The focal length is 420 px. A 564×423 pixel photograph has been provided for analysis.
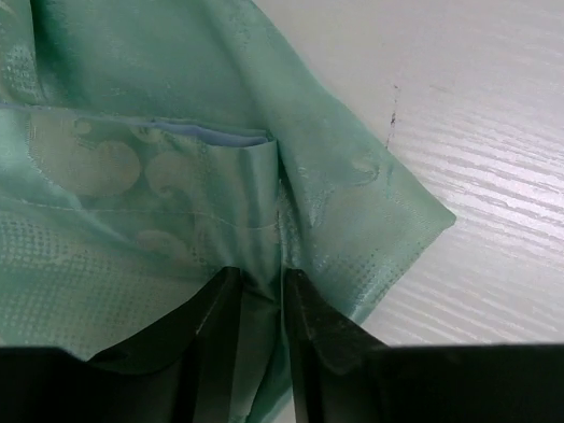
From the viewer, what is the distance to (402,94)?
0.144m

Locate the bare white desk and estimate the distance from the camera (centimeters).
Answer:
(511,128), 13.8 centimeters

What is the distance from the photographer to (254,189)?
5.26 inches

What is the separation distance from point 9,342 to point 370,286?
4.78 inches

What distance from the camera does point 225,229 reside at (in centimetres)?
13.7

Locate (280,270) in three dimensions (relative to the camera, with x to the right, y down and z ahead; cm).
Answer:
(-0.1, 2.0, 13.9)

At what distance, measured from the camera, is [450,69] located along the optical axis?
0.462 ft

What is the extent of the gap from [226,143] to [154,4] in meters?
0.054

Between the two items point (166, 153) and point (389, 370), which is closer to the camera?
point (389, 370)

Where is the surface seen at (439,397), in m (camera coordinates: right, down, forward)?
(0.012, 0.014, 0.031)

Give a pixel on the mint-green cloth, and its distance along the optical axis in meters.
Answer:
(90, 181), 0.137 meters

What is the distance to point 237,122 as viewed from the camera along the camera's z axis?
0.474 ft

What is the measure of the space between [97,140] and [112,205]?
0.021 metres

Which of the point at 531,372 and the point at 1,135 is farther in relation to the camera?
the point at 1,135

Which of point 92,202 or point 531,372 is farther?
point 92,202

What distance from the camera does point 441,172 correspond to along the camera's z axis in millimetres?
143

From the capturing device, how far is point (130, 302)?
0.455ft

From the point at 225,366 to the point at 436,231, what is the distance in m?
0.082

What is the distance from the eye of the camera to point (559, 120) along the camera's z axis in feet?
0.445
